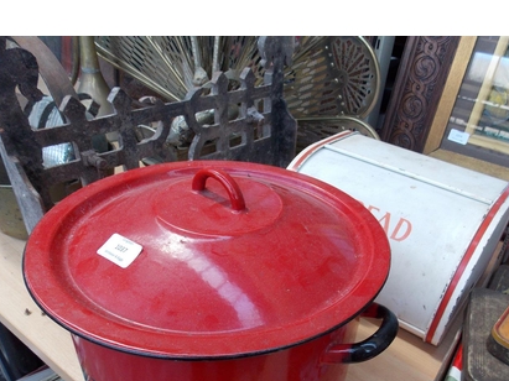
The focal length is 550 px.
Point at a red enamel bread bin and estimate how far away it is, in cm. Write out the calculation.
Location: (213, 309)
Edge pixels: (24, 265), (384, 346)
Size in the image = sqrt((384 - 24)^2 + (346 - 265)^2) = 369 px
Actual size ≈ 31.1 cm
Distance = focal length * actual size / size in the image = 550 * 31.1 / 369 = 46.4 cm
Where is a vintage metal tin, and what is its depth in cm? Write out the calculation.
Location: (420, 223)
Edge pixels: (346, 131), (472, 285)
Size in the image = sqrt((472 - 346)^2 + (285 - 131)^2) = 199 px
Actual size ≈ 24.4 cm
Distance = focal length * actual size / size in the image = 550 * 24.4 / 199 = 67.4 cm
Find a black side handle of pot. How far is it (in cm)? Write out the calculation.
Location: (368, 343)
Edge pixels: (325, 361), (395, 316)
Size in the image = sqrt((395 - 325)^2 + (361 - 316)^2) = 83 px
Actual size ≈ 7.2 cm
Distance = focal length * actual size / size in the image = 550 * 7.2 / 83 = 47.7 cm
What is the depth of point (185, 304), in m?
0.428
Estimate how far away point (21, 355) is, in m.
0.871
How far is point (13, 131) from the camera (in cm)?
57.9
